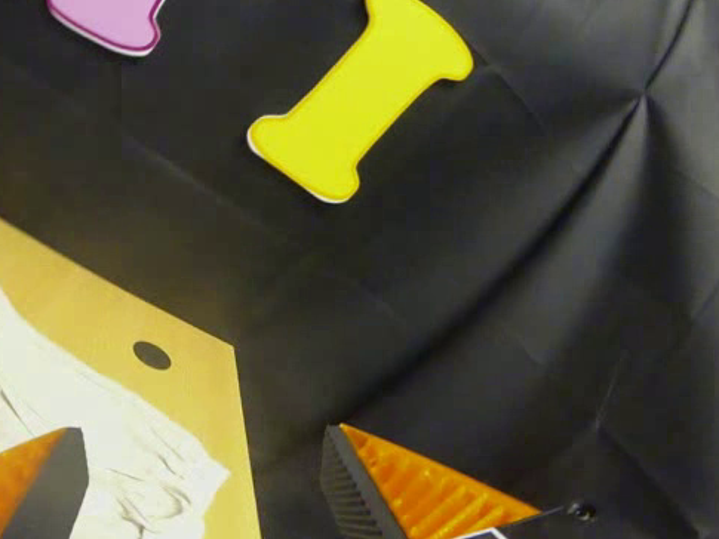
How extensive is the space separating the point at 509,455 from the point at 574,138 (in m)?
0.484

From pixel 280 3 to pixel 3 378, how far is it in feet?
1.659

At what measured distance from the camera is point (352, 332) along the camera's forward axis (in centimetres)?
68.0

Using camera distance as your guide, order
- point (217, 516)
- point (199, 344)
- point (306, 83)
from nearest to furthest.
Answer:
point (217, 516) < point (306, 83) < point (199, 344)

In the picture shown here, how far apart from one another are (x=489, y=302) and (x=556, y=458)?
270 millimetres

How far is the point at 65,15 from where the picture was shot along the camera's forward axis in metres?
0.370

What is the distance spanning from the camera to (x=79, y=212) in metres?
0.507

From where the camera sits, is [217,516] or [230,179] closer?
[217,516]

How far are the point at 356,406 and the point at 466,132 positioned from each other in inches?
18.22

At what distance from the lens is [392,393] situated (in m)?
0.687

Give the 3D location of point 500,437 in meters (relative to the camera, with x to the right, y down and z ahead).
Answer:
(0.206, 0.251, 0.591)

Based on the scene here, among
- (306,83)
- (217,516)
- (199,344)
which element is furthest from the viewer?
(199,344)

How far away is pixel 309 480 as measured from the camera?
2.112 ft

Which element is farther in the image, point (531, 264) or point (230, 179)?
point (531, 264)

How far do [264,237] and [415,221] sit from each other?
0.197 meters

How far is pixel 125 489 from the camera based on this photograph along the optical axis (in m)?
0.315

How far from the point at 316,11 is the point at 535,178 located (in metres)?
0.382

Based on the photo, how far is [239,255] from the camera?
58.6 cm

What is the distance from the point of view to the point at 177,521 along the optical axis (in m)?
0.319

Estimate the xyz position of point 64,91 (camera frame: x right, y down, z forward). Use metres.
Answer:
(-0.318, -0.230, 0.420)

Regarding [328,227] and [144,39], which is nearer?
[144,39]

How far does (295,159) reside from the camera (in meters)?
0.533

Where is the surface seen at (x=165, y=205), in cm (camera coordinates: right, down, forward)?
(-23.0, -8.8, 52.8)
